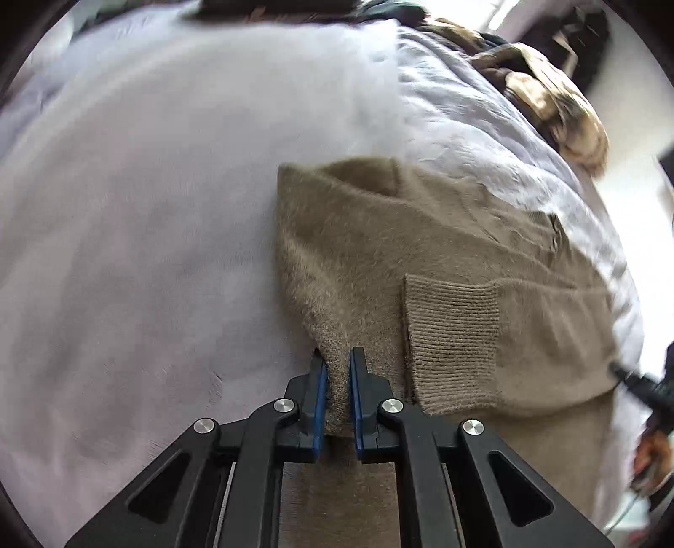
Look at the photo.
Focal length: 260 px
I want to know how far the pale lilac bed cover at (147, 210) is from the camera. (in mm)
123 mm
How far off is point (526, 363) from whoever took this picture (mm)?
157 mm
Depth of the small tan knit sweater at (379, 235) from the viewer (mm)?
152 mm
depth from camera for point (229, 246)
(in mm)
138 mm
